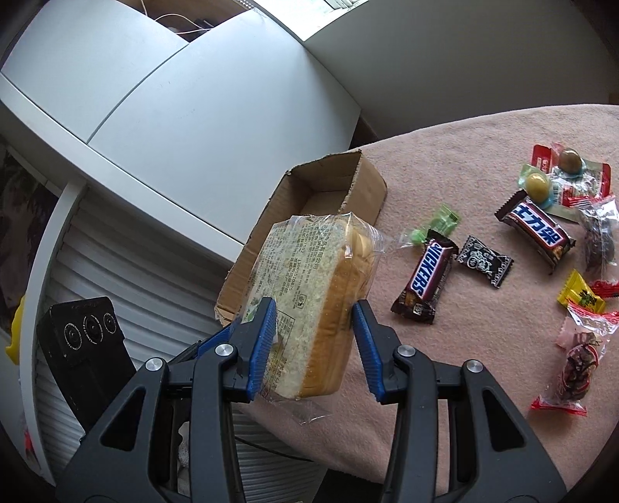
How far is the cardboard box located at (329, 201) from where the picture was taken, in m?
approximately 0.367 m
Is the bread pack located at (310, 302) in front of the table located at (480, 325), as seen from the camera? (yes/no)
yes
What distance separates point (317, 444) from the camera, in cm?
approximately 18.1 cm
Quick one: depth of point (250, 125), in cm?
approximately 44.8 cm
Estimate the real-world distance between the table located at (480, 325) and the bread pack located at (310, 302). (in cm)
approximately 14.7 cm
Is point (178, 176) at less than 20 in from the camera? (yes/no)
yes
